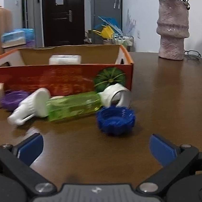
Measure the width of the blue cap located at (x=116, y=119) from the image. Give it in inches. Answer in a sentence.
A grasp on the blue cap located at (x=116, y=119) requires a jaw opening of about 2 inches.
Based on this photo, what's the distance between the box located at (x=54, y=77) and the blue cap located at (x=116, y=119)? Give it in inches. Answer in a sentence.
The segment joining the box located at (x=54, y=77) and the blue cap located at (x=116, y=119) has a length of 6 inches.
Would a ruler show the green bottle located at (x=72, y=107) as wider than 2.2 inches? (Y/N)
N.
